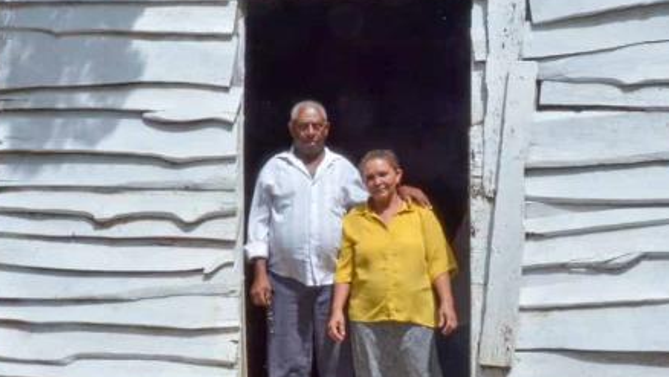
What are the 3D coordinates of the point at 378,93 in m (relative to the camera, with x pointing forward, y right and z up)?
(8.91, 0.31, 0.67)

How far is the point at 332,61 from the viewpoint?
8.96 m

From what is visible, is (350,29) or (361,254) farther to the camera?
(350,29)

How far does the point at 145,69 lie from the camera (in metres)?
6.11

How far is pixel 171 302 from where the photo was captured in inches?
238

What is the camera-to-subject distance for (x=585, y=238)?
18.6 ft

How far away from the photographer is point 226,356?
5984 mm

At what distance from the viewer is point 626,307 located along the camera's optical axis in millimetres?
5621

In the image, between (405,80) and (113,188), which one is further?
(405,80)

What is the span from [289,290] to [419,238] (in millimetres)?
707

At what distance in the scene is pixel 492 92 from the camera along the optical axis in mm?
5803

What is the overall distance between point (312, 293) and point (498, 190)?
43.7 inches

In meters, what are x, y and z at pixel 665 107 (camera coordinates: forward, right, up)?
(5.66, 1.52, 0.37)

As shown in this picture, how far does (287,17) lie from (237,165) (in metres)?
2.93

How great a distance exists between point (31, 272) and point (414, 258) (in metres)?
1.87

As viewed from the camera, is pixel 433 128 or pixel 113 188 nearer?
pixel 113 188

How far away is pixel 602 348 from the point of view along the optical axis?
5615 millimetres

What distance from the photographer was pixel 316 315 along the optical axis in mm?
6237

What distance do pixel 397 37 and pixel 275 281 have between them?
3.21m

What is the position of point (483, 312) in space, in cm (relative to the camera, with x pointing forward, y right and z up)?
(574, 68, -57)

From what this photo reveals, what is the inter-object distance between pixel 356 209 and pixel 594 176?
1.17 m
